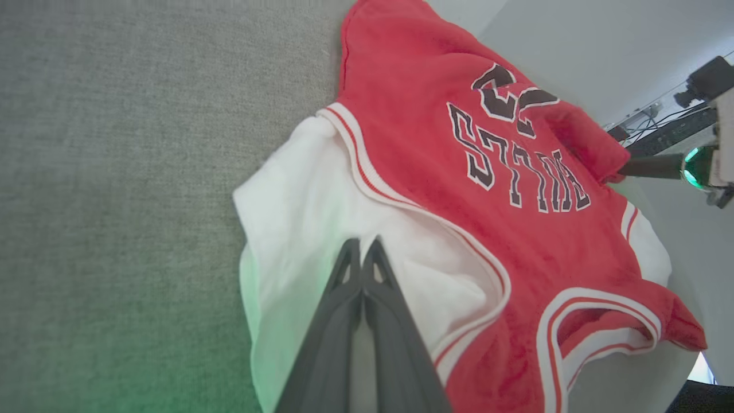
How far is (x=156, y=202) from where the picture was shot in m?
0.090

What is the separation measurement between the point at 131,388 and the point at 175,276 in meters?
0.031

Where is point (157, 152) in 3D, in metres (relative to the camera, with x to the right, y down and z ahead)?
(-0.074, -0.015, 0.097)

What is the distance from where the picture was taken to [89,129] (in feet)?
0.294

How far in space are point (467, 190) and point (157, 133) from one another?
0.483 feet

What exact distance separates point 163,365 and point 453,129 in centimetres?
18.0

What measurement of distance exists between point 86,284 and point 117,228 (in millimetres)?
17

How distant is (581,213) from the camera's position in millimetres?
229

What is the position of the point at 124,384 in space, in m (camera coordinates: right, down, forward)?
(-0.065, 0.051, 0.070)

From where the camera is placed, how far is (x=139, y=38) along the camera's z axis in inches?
4.46

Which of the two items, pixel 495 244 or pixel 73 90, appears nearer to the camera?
pixel 73 90

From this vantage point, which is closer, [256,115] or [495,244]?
[256,115]

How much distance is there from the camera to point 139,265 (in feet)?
0.268

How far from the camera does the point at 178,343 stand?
7.9cm

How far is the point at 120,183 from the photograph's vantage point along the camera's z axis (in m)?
0.088

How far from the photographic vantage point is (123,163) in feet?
0.297
